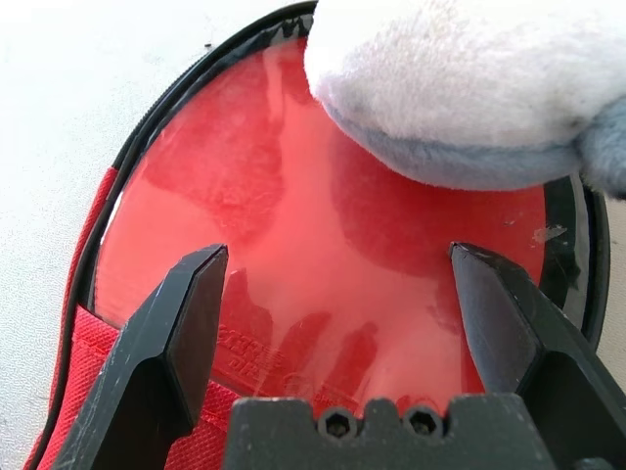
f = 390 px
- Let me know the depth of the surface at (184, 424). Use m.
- About 0.086 metres from the camera.
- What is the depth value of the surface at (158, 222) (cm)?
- I'd say 14.9 centimetres.
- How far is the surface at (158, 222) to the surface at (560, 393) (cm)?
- Estimated: 13.6 centimetres.
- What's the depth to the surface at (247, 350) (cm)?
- 12.9 centimetres, roughly.
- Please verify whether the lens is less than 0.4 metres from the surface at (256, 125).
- yes
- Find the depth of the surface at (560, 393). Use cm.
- Around 7.5 centimetres.
